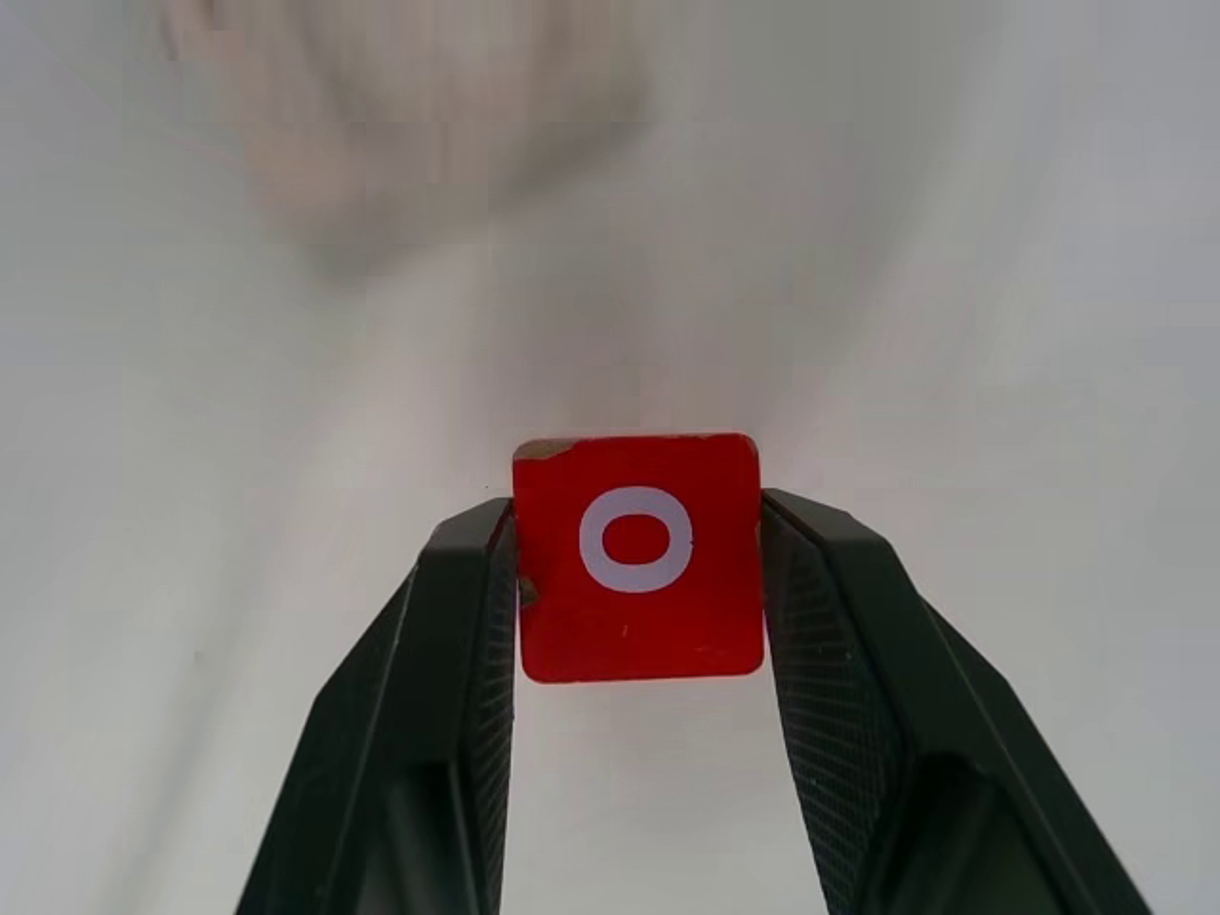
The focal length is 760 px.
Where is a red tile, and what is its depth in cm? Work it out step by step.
Position in the image: (641, 555)
Opposite edges: (633, 438), (645, 680)
Span in the image = √((645 − 633)² + (680 − 438)²) = 242 px
True span ≈ 3.2 cm
Distance = focal length × true span ÷ span in the image = 760 × 3.2 ÷ 242 = 10.0 cm
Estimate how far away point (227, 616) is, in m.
0.143
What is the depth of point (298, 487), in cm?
14.1
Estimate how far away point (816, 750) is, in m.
0.075
